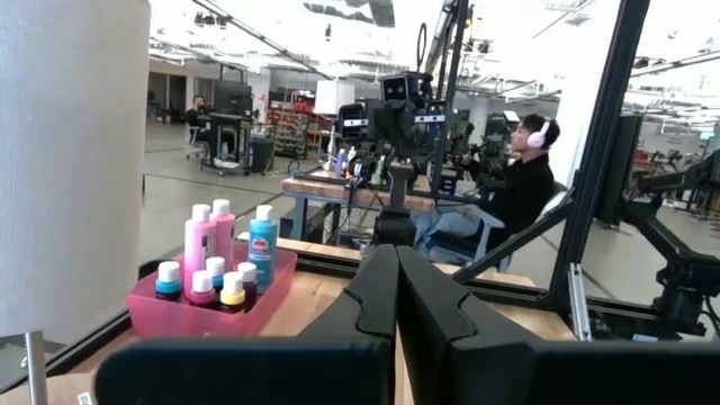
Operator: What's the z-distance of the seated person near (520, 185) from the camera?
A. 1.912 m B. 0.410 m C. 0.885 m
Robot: A. 1.912 m
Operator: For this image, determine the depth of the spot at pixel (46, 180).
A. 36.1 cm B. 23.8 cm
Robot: B. 23.8 cm
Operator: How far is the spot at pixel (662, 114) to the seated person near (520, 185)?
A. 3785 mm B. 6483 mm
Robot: A. 3785 mm
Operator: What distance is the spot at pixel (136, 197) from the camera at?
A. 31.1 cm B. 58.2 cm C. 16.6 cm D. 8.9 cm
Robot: A. 31.1 cm
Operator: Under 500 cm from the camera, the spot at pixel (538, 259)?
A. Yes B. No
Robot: A. Yes
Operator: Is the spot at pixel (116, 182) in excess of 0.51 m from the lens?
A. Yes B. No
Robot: B. No
